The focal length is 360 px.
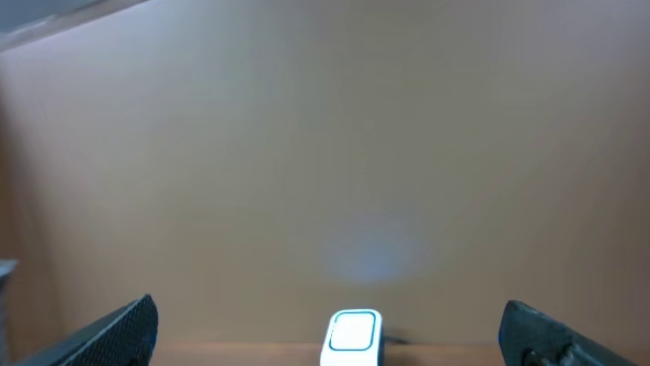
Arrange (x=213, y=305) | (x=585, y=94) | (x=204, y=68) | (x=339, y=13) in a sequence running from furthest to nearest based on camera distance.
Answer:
(x=213, y=305), (x=204, y=68), (x=339, y=13), (x=585, y=94)

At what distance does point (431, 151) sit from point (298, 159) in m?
0.236

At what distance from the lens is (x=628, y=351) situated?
51.5cm

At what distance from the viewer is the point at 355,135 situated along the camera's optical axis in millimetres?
617

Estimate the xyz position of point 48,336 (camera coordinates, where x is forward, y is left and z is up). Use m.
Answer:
(0.919, 0.717, -0.400)

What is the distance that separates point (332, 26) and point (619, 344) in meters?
0.674

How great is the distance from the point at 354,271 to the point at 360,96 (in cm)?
31.3

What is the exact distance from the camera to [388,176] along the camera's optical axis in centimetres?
61.1

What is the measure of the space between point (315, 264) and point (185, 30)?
0.517 m

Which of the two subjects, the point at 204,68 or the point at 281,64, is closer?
the point at 281,64

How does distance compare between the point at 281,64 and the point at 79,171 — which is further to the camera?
the point at 79,171

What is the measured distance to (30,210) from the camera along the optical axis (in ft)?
3.003

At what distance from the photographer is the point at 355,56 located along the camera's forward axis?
59.5cm

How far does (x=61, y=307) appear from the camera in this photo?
93.0 centimetres

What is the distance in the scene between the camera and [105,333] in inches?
2.89

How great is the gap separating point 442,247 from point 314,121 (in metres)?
0.311

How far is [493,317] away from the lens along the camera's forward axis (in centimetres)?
58.6

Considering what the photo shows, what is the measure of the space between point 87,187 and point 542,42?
0.960m

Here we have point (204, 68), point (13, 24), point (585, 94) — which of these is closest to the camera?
point (585, 94)

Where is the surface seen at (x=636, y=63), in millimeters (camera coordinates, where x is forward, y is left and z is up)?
(476, -424, 164)

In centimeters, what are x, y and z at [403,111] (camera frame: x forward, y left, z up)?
(58.4, -13.0, 11.8)

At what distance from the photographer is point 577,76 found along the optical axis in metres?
0.499
